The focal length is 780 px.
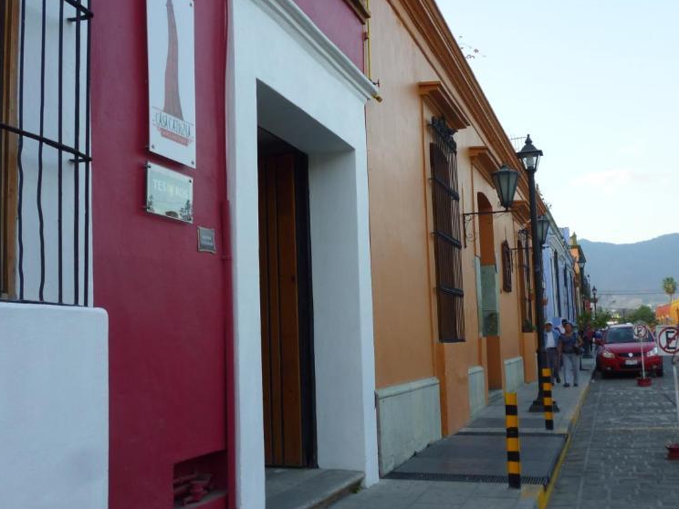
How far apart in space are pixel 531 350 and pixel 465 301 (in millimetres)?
9285

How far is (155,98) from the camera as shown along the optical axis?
441 centimetres

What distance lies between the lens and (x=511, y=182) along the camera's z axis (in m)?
12.9

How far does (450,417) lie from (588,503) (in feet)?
11.2

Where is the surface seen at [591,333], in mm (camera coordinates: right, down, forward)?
(11398, 3566, 35220)

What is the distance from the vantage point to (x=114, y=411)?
3.89 m

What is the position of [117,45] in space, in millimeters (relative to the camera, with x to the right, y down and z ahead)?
(-1183, -1115, 4171)

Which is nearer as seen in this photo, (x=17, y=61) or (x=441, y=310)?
(x=17, y=61)

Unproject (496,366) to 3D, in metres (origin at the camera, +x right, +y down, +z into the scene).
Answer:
(3.50, 2.49, 17.35)

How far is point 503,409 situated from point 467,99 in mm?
5859

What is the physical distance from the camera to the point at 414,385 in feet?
30.4

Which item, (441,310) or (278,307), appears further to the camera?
(441,310)

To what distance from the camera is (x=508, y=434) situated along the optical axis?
7.09 m

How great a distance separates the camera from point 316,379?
25.2 ft

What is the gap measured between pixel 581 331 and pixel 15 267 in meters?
32.5

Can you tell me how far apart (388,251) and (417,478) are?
100 inches

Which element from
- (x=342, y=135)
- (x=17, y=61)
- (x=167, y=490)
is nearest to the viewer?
(x=17, y=61)

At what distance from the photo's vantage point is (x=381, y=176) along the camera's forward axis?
8.89 meters

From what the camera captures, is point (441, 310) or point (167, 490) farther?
point (441, 310)

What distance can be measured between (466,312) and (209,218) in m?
8.87

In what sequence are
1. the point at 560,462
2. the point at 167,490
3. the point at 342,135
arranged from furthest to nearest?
the point at 560,462, the point at 342,135, the point at 167,490

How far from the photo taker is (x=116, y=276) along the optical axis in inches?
157

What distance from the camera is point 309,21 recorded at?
647cm
